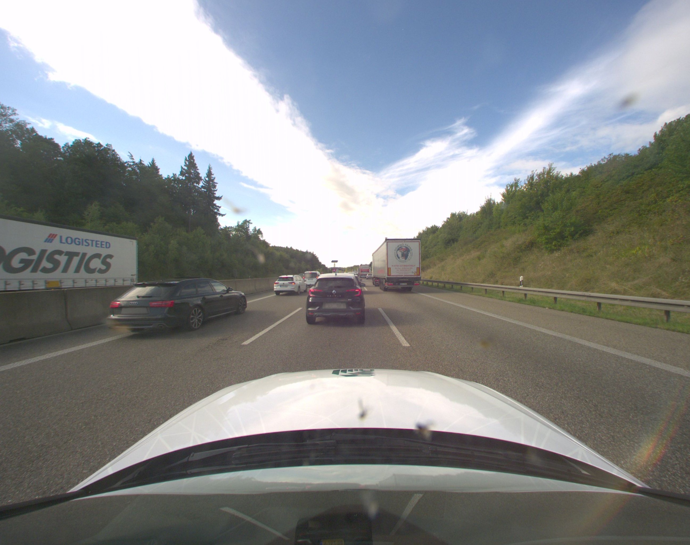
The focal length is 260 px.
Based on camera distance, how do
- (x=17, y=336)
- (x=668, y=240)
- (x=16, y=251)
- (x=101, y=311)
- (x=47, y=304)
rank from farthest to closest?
(x=668, y=240) → (x=16, y=251) → (x=101, y=311) → (x=47, y=304) → (x=17, y=336)

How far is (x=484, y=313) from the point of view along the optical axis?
943 centimetres

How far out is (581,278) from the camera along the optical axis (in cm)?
1416

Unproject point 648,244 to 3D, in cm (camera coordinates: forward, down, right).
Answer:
(1349, -139, 1558)

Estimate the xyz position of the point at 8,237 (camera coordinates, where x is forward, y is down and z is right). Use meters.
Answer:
(11.03, -1.39, -14.58)

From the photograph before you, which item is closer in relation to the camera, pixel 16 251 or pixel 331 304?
pixel 331 304

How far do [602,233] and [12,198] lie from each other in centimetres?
7326

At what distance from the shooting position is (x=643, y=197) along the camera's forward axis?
59.5 ft

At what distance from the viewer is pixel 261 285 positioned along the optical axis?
22.9m

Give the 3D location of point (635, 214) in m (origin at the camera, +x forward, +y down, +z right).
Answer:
(16.95, -3.68, 18.72)

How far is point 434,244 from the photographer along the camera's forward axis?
64.8 m

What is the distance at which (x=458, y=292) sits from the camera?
19312 mm

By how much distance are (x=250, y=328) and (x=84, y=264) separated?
45.0 ft

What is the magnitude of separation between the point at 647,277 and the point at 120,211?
250 feet

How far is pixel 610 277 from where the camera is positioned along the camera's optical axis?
13007mm

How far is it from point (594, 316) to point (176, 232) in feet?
212

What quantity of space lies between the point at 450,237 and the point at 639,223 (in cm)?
3953

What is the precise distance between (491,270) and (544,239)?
185 inches

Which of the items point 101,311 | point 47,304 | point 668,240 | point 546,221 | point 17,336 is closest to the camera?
point 17,336

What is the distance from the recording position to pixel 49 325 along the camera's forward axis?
6890mm

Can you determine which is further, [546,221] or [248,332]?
[546,221]

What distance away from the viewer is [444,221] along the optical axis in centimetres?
6626
